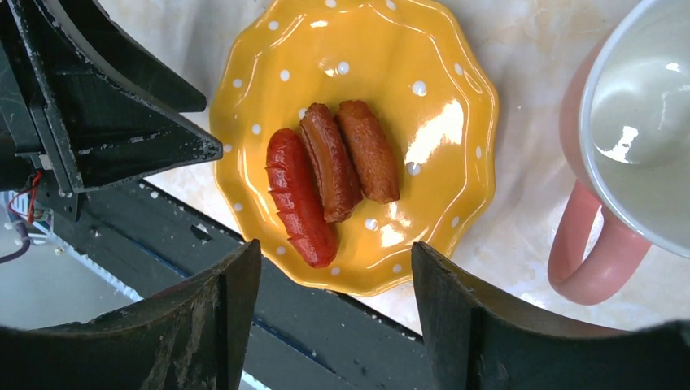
Quick check: is the end effector to the left of the curved sausage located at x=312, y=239?
1: No
2: Yes
1
what's the camera-frame offset from the mug located at x=626, y=99 to the curved sausage located at x=312, y=239 (left/right, up/down, forward/back)?
1: left by 6 inches, up by 3 inches and forward by 2 inches
2: right by 6 inches, down by 3 inches and forward by 2 inches
3: right by 6 inches, up by 3 inches and forward by 2 inches
4: left by 6 inches, down by 3 inches and forward by 2 inches
4
relative to the mug, is the plate located at x=329, y=52 left or right in the picture?
1: right
2: left
2
If the robot picked up the plate located at x=329, y=52 and carried it over to the curved sausage, would it move up or down in the image?
1: down
2: up
1
